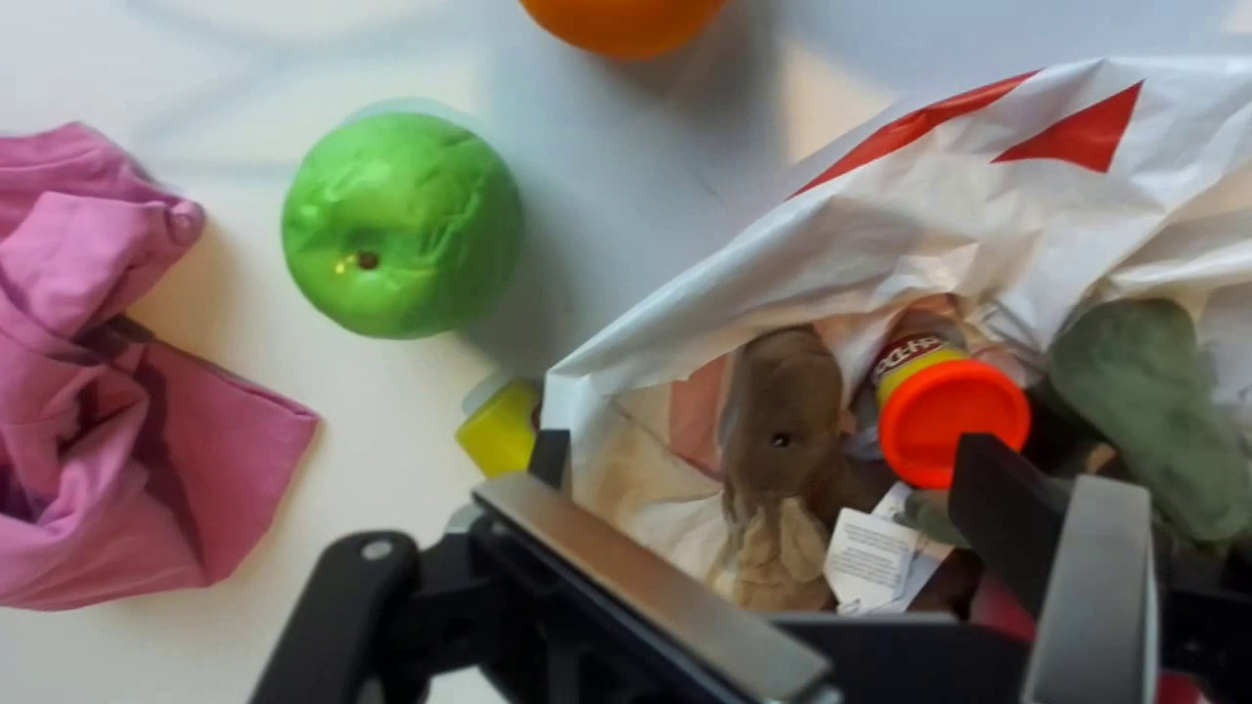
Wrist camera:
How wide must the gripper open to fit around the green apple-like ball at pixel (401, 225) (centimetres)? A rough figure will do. 8
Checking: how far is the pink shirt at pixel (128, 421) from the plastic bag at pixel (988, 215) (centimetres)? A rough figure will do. 35
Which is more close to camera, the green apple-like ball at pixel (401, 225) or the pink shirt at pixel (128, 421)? green apple-like ball
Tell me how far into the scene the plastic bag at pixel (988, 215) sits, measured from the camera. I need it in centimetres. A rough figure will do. 25
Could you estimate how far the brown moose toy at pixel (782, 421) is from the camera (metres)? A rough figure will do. 0.27
